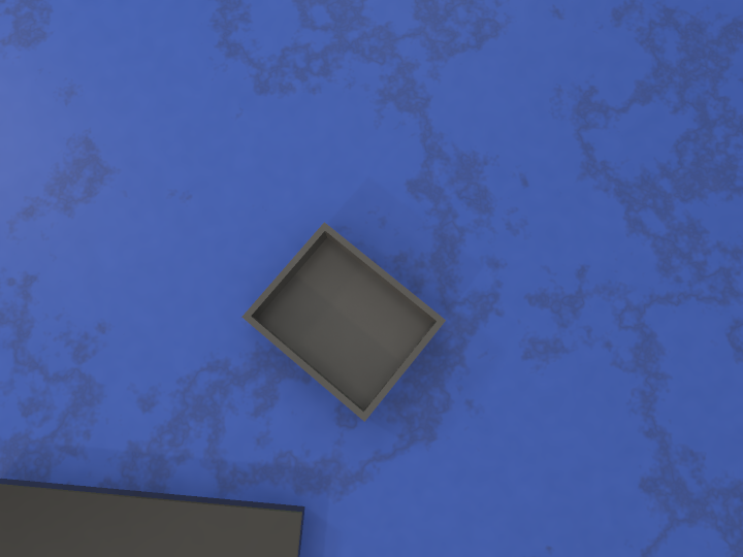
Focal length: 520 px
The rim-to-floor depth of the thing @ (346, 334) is 14 mm.
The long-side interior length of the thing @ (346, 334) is 70 mm.
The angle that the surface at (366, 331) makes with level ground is 0 deg.
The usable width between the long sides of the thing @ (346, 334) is 54 mm.
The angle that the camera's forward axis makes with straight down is 10 deg.
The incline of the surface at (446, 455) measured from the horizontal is 0 deg.
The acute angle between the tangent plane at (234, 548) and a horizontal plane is 0 deg.
